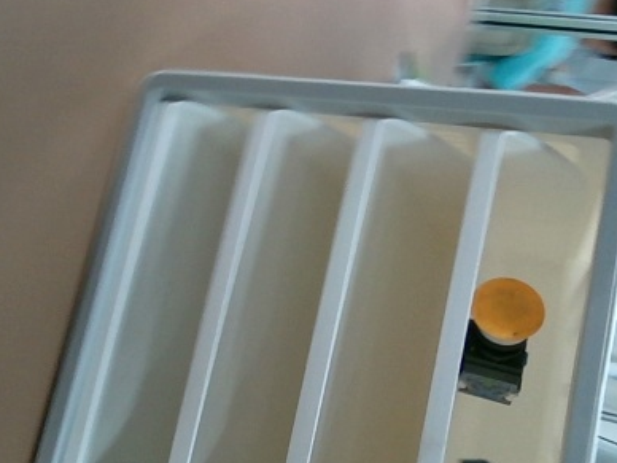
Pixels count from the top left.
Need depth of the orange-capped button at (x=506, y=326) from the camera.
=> Approx. 31.4 cm
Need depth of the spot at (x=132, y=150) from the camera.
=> Approx. 39.0 cm
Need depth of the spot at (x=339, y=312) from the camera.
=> Approx. 32.4 cm
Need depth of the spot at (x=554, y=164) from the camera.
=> Approx. 32.6 cm
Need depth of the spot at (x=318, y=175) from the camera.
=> Approx. 39.1 cm
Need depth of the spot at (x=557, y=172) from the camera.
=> Approx. 32.6 cm
